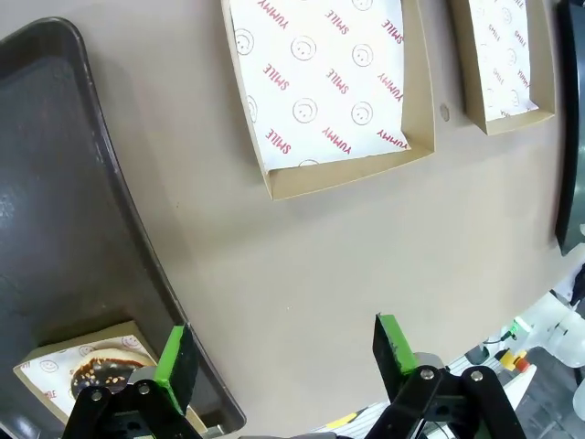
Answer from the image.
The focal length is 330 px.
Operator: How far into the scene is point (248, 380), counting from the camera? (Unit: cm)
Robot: It's roughly 30.4 cm from the lens.
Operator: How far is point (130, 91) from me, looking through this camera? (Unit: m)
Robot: The camera is 0.182 m from point (130, 91).
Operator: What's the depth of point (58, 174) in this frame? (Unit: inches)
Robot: Estimated at 7.2 in.
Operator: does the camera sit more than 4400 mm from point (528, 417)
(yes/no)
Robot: No
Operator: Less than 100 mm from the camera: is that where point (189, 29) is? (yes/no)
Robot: No
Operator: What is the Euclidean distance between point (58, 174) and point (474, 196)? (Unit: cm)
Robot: About 36.4 cm, straight-line.
